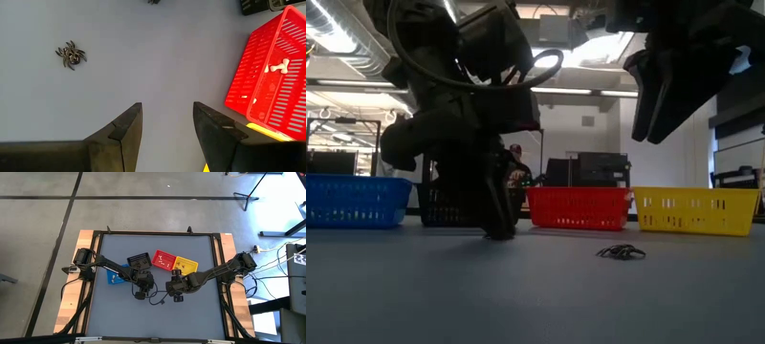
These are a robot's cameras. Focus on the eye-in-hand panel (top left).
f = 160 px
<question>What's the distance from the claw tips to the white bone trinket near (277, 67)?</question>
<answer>9.6 inches</answer>
